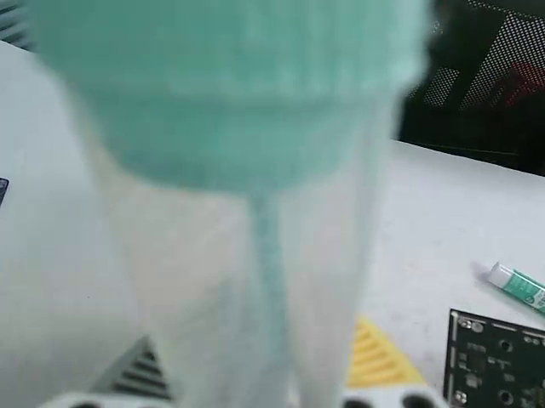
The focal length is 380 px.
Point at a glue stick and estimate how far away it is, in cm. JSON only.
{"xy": [519, 285], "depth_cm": 30.7}
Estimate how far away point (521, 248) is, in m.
0.346
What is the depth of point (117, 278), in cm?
28.0
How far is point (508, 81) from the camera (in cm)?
52.1
